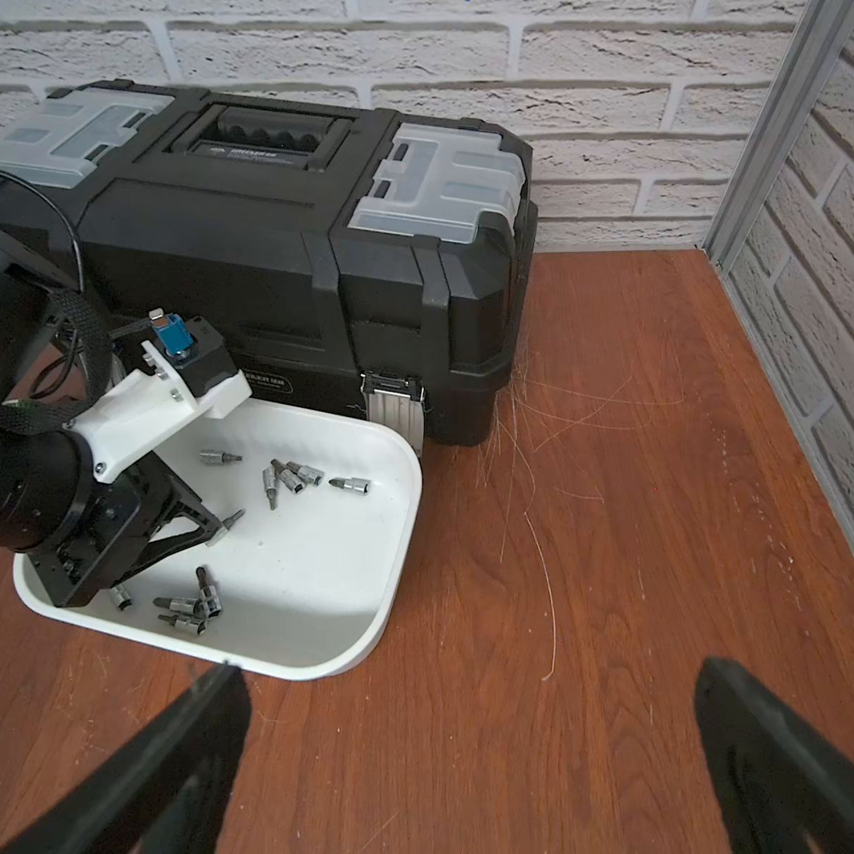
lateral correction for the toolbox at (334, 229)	left
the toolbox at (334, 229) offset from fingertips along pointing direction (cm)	25.3
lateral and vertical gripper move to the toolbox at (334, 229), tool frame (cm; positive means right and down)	(-9.0, -5.3)
